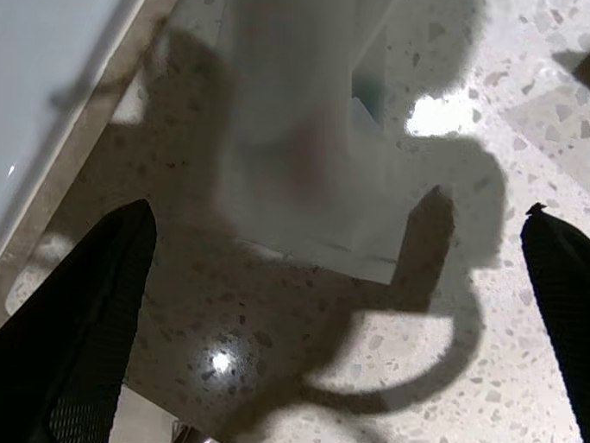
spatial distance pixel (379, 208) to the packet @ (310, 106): 3 cm
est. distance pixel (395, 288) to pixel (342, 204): 4 cm
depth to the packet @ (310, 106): 14 cm
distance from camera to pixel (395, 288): 17 cm
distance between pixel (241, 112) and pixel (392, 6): 5 cm
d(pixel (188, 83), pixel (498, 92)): 9 cm
